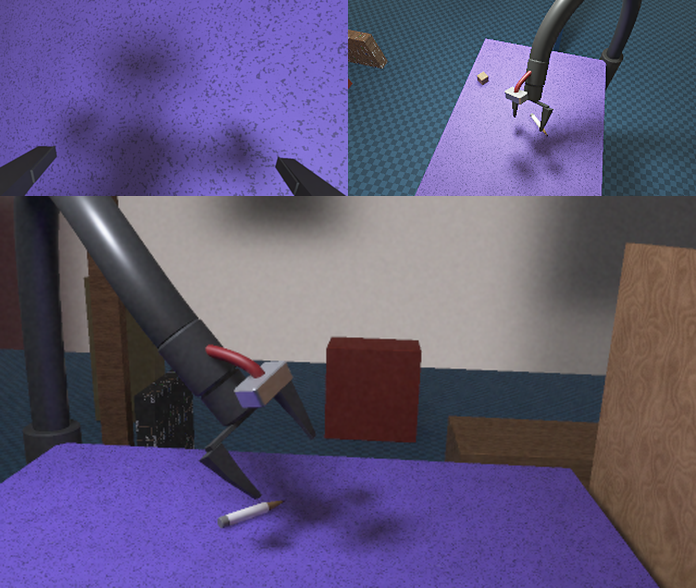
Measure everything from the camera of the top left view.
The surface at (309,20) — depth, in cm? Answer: Approximately 17.9 cm
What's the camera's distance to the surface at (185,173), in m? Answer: Approximately 0.188 m
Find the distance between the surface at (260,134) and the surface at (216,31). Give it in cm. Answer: Approximately 10.2 cm
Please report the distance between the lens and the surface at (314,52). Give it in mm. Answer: Approximately 172 mm
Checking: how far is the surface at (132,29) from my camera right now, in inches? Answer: Approximately 9.6 in
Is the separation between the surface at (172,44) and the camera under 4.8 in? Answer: No
